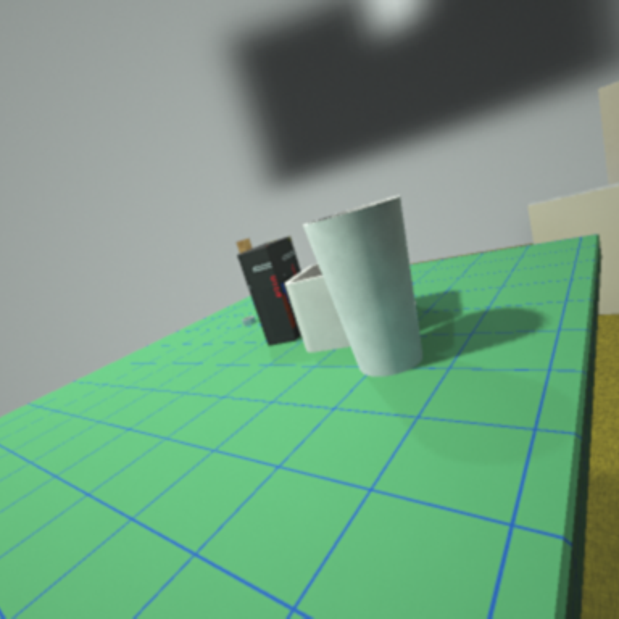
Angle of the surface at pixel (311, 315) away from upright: 0°
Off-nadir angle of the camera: 77°
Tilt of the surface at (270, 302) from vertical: 0°
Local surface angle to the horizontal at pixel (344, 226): 85°
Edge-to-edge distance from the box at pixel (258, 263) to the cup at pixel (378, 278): 102 millimetres
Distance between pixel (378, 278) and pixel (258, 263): 171 millimetres
